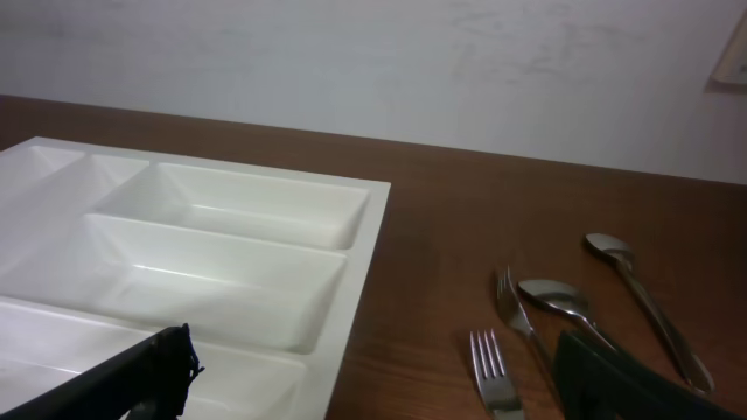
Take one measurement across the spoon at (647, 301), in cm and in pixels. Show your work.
True span ≈ 18.1 cm
Edge pixels: (599, 233), (711, 390)
Span in the image = √((711 − 599)² + (390 − 233)²) = 193 px
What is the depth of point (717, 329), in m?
0.324
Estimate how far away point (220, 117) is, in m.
0.662
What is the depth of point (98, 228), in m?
0.338
